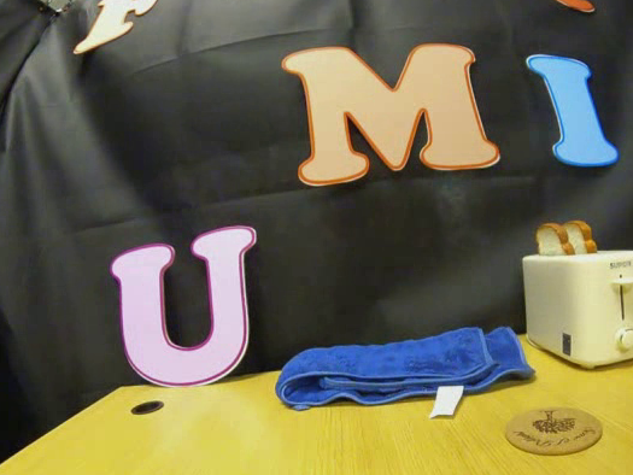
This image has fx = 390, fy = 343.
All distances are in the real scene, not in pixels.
Point (x=582, y=107) and point (x=504, y=447) are 783mm apart.
Point (x=112, y=305) and point (x=466, y=269) are 716mm apart.
Point (x=302, y=299) and point (x=320, y=153) are 299mm apart.
In this image, point (x=132, y=467) is behind point (x=504, y=447) by roughly 50mm.
Point (x=302, y=299) sits 701mm from the camera.
The camera is separated from point (x=582, y=107) by 651mm.
The camera is separated from point (x=320, y=153) by 663mm.
